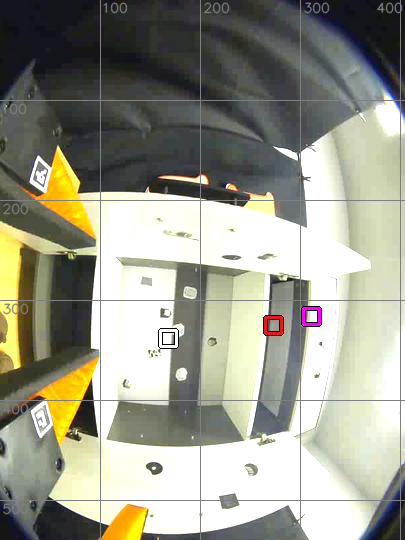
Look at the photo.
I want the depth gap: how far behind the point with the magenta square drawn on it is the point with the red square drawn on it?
0.206 m
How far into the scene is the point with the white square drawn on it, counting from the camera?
0.725 m
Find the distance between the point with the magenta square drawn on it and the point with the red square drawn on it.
0.229 m
